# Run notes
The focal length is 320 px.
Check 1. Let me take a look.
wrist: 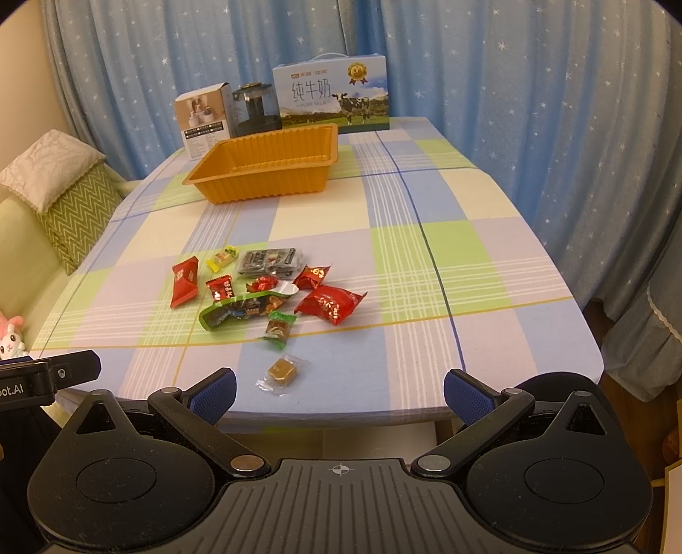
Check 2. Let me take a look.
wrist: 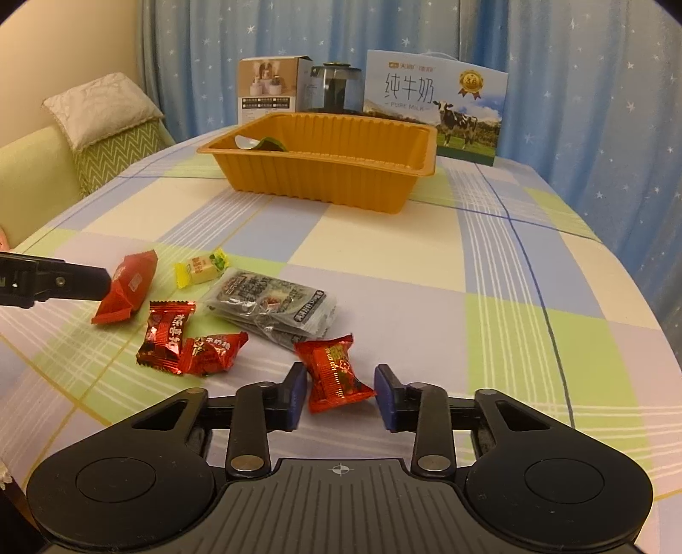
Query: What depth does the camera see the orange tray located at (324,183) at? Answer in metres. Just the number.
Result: 0.333
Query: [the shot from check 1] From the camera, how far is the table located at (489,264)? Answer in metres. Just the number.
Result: 0.372
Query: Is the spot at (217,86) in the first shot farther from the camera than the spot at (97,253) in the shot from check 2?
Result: Yes.
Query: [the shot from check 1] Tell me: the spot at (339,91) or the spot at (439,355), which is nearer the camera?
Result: spot at (439,355)
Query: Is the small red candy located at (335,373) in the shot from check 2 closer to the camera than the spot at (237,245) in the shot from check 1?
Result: Yes.
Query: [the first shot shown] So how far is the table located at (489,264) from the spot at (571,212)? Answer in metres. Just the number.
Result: 0.936
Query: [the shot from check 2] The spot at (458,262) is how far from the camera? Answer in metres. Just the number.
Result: 0.277
